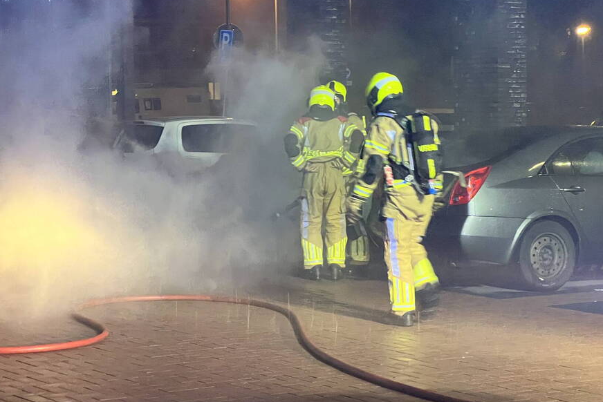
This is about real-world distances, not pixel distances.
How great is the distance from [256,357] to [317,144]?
3.90m

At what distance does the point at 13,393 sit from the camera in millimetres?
5572

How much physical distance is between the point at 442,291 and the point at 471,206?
0.94 metres

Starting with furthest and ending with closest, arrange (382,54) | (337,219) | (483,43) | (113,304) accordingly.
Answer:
1. (382,54)
2. (483,43)
3. (337,219)
4. (113,304)

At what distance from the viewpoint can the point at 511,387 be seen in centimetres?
575

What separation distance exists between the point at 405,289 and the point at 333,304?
1119 millimetres

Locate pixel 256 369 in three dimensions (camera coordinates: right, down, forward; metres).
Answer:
(-0.27, 1.02, 6.22)

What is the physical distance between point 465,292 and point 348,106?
476 inches

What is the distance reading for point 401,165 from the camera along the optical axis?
25.0 ft

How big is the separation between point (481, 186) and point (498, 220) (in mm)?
326

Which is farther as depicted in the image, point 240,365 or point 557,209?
point 557,209

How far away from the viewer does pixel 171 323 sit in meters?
7.72

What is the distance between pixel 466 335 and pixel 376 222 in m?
2.41

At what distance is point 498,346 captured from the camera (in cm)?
689

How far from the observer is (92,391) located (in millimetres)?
5631

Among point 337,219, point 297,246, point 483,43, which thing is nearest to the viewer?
point 337,219

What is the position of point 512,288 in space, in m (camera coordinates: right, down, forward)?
(1.91, 0.79, 9.36)

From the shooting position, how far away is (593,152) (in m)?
9.46

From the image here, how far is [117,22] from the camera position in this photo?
9.85 metres

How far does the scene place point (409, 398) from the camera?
5544mm

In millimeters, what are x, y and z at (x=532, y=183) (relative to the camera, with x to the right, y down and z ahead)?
(2008, -154, 8977)

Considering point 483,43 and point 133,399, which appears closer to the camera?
point 133,399

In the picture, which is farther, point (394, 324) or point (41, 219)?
point (41, 219)
